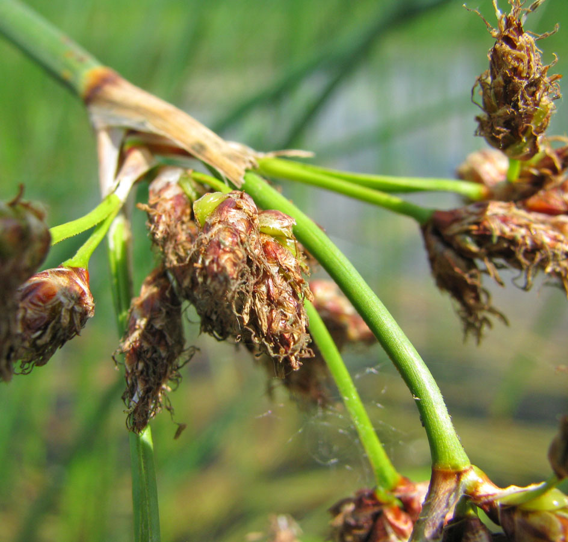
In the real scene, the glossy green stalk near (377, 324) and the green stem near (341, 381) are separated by 0.010 meters, point to point.
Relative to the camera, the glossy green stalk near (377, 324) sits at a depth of 0.038 meters.
